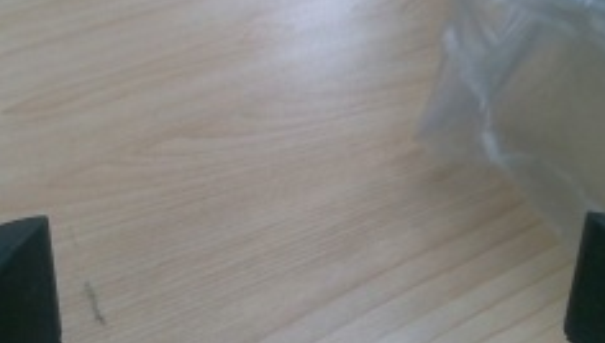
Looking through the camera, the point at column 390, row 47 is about 30.5 centimeters away.
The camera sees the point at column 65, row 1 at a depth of 31.7 centimeters.
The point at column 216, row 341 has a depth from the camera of 19.1 centimeters.
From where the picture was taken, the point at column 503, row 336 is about 20.0 centimeters away.
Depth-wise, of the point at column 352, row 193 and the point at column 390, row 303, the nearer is the point at column 390, row 303.
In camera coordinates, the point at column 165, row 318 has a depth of 19.5 centimeters.
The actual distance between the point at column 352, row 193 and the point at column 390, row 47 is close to 10.4 centimeters.
